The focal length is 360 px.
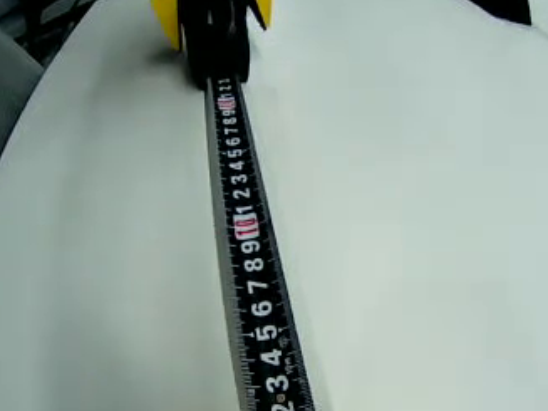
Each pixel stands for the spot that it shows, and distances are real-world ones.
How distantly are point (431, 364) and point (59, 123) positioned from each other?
30.7 cm

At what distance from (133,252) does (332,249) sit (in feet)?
0.32

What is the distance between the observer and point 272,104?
233 mm

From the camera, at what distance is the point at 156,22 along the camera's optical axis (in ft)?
1.19

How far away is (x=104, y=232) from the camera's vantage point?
17.8cm

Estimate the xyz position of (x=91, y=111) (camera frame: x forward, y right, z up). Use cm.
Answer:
(25.5, -14.6, 8.1)

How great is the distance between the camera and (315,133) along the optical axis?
0.696 feet

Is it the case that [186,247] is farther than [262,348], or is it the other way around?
[186,247]

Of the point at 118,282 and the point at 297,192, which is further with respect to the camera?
the point at 297,192

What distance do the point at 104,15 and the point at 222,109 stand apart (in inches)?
14.85

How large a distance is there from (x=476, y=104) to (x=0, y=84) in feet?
1.49

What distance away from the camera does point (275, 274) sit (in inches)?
5.67

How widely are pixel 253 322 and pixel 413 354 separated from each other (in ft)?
0.22

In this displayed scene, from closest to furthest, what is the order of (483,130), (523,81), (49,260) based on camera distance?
(49,260) → (483,130) → (523,81)

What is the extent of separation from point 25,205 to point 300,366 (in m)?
0.20

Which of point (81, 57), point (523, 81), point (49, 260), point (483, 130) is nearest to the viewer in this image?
point (49, 260)

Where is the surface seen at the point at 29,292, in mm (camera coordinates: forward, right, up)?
(158, -135, -42)

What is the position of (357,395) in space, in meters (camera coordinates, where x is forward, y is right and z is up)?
(0.121, 0.033, -0.072)

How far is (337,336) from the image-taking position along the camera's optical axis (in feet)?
0.45

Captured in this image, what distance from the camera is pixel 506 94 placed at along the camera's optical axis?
24.4 centimetres

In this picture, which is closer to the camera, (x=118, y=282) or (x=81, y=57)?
(x=118, y=282)

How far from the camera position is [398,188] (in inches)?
7.19

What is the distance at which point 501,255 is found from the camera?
154mm
